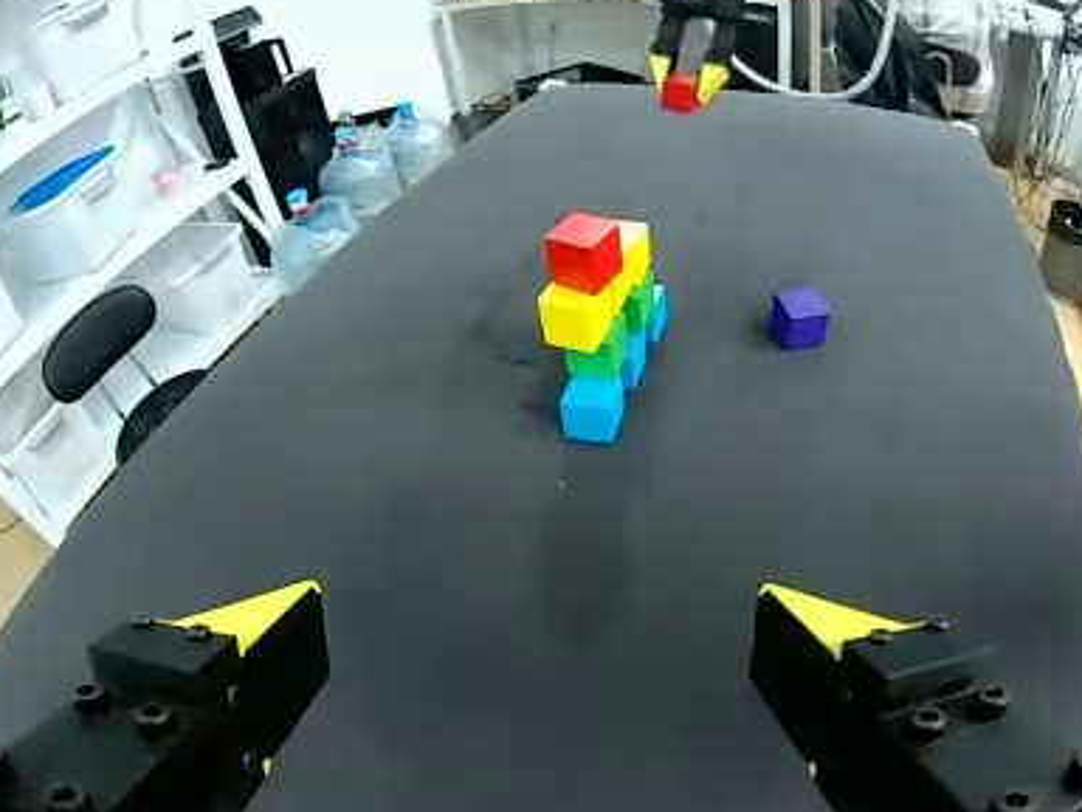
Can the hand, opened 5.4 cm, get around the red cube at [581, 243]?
Yes
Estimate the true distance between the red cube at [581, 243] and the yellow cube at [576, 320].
4.1 cm
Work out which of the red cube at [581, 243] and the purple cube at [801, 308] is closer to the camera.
The red cube
